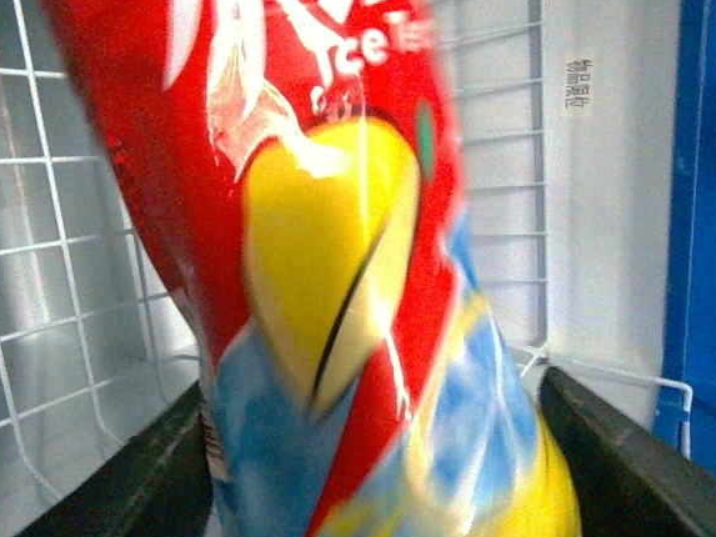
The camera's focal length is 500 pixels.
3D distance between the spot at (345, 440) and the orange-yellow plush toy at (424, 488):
not visible
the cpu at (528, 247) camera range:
no cpu in this image
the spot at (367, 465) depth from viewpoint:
0.064 m
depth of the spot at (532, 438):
0.076 m
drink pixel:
(319, 255)
